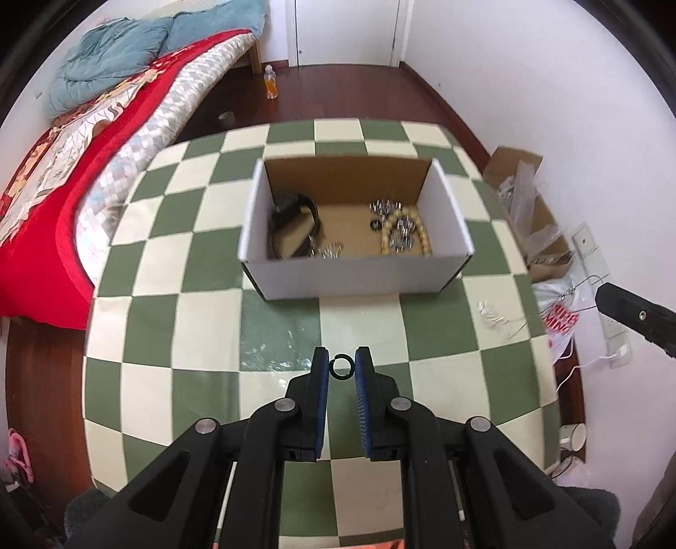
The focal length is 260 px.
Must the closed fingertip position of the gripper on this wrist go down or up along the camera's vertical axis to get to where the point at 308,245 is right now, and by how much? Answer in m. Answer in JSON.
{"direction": "up", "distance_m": 0.075}

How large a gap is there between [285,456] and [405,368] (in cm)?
17.1

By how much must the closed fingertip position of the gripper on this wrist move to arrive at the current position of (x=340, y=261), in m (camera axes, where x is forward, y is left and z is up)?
(0.055, -0.001, 0.053)

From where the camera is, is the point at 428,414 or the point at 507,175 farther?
the point at 507,175

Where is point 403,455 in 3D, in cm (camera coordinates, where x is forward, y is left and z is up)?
(6.6, -2.0, -5.3)

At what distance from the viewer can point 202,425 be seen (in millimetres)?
65

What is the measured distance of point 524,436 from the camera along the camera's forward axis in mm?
185

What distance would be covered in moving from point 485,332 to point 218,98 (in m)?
1.99

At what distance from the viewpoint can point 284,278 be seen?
0.20 meters

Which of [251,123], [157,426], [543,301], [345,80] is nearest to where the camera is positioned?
[157,426]

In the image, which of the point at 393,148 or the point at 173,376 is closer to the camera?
the point at 173,376

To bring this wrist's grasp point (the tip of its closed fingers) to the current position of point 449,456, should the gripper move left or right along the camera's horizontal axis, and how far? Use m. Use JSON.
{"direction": "right", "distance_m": 0.036}

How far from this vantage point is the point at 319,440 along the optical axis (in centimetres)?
7.3

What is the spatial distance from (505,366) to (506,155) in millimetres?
737

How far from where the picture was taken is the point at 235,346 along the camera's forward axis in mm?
221

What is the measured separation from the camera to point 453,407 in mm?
203

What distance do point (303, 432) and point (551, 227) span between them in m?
0.88

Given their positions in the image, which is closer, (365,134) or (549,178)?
(365,134)

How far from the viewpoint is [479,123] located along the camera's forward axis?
3.173 feet

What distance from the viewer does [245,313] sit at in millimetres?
235

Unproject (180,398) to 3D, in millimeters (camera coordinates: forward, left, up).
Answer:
(195, 151, -107)

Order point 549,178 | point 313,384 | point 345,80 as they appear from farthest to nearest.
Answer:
point 345,80, point 549,178, point 313,384

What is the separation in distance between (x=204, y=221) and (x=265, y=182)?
0.346 feet

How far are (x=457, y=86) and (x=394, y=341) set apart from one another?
1.56 m

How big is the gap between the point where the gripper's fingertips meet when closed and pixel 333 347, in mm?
97

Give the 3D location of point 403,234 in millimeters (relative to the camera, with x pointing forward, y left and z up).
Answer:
(274, -70, 56)

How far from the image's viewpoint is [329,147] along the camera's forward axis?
34.4 centimetres
